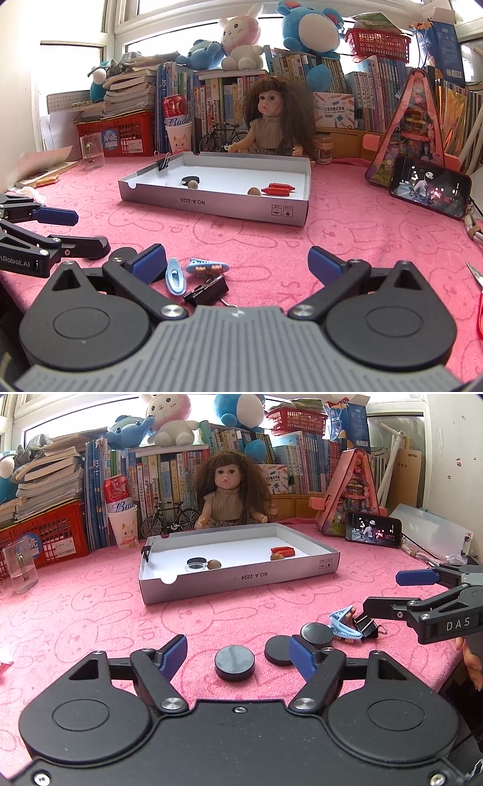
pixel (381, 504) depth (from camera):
72 centimetres
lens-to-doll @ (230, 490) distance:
53 centimetres
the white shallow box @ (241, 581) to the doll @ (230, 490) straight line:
33 centimetres
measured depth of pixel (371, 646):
20 centimetres
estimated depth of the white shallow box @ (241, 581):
30 centimetres
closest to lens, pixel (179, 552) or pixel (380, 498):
pixel (179, 552)
